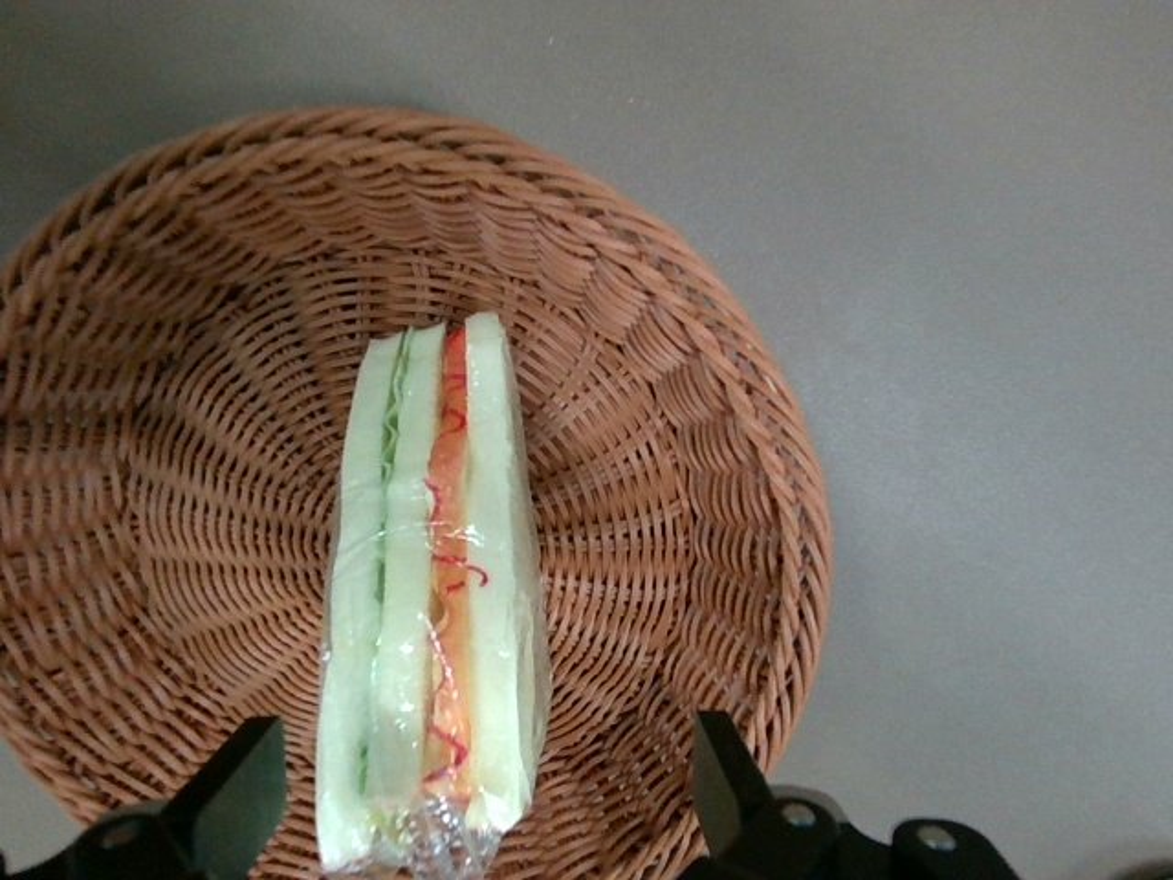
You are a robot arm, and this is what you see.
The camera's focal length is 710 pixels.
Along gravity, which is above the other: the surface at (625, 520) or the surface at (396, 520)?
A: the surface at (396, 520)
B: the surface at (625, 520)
A
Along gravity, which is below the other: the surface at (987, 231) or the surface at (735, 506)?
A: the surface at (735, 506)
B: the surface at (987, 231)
B
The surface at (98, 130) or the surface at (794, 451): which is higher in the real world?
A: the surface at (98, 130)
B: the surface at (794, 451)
B
